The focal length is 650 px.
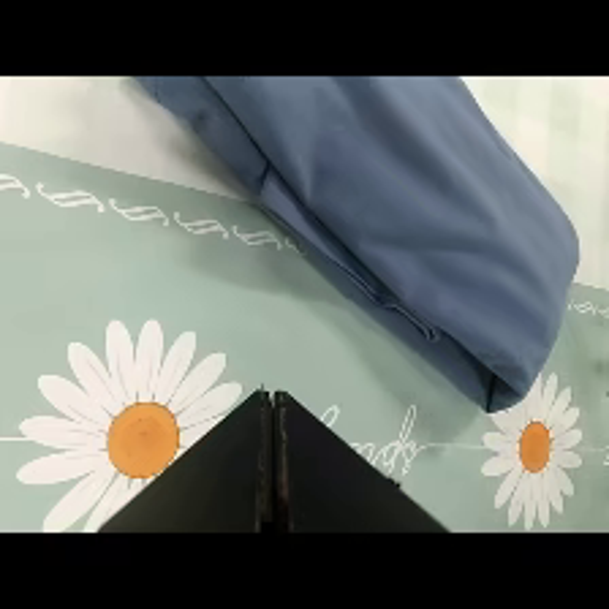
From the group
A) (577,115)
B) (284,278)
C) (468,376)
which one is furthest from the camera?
(577,115)

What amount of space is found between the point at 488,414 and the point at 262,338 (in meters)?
0.195

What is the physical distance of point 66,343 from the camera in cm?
30.5

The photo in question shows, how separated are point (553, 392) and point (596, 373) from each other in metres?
0.061

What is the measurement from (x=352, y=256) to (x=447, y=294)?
5.9 cm

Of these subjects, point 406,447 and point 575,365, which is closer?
point 406,447

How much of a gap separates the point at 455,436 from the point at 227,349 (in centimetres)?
18.5

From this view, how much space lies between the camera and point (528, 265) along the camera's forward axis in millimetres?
379

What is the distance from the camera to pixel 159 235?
33.2cm

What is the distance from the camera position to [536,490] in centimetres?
49.0

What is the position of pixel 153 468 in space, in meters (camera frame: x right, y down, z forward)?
(-0.065, 0.077, 0.326)

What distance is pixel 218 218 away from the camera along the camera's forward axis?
0.351 meters

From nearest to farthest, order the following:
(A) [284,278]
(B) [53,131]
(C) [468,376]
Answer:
(B) [53,131] < (A) [284,278] < (C) [468,376]

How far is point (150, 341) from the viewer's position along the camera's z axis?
328mm

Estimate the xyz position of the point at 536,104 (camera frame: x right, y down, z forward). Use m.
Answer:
(0.196, -0.163, 0.505)

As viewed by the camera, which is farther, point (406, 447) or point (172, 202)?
point (406, 447)

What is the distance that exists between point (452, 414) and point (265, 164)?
0.214 metres

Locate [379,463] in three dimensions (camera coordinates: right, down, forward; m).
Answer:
(0.059, 0.093, 0.406)

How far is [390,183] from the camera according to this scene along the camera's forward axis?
346 mm

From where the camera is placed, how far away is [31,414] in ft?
0.967

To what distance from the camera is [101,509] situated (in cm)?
31.0

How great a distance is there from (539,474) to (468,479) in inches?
3.09
